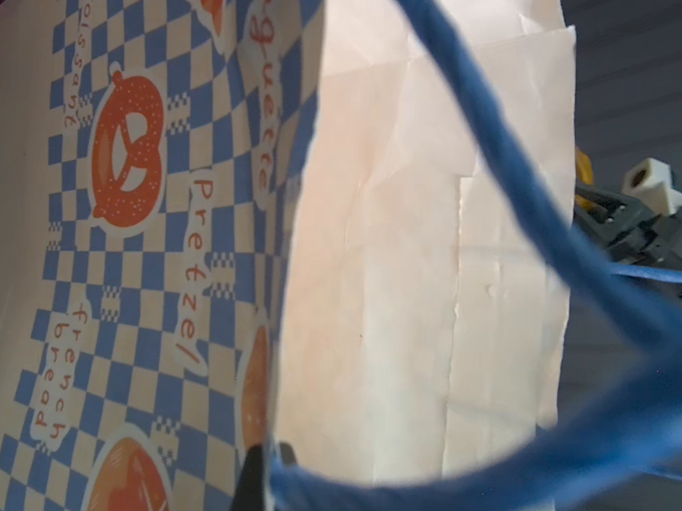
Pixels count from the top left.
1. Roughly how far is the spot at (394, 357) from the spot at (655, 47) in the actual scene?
Around 75.1cm.
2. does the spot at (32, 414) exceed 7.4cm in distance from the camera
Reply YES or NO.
YES.
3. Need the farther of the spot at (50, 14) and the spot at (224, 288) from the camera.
The farther one is the spot at (50, 14).
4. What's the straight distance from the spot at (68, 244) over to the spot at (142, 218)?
That's roughly 4.9cm.
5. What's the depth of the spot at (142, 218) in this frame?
It's 13.8cm away.
